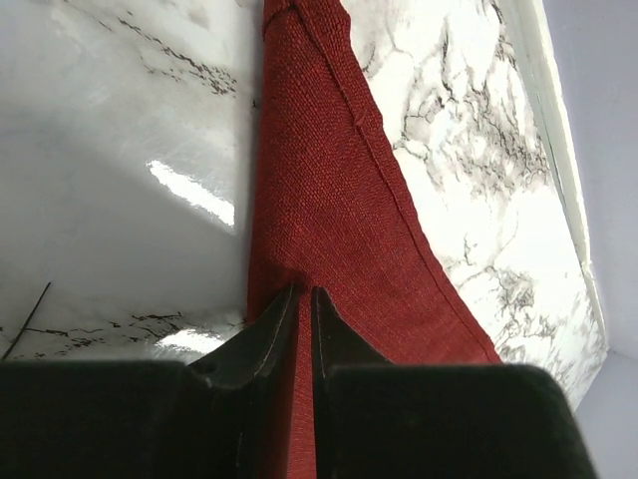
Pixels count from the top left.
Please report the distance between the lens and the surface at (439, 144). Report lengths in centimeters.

About 17.8 centimeters

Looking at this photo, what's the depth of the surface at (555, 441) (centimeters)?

About 3.1 centimeters

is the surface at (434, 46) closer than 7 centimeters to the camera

No

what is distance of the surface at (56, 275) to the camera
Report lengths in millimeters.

About 99 millimeters

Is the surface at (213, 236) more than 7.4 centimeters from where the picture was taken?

Yes

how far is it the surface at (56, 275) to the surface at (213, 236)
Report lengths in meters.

About 0.043 meters

